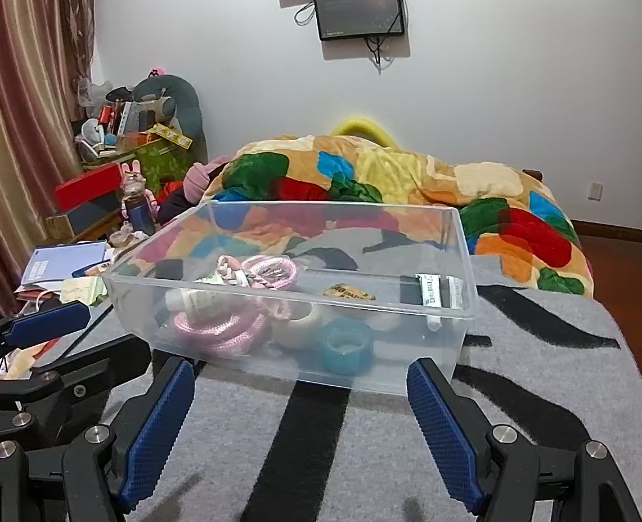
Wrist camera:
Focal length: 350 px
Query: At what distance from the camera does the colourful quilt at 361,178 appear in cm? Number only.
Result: 84.4
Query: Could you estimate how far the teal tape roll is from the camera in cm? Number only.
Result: 19.7
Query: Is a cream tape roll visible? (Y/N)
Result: Y
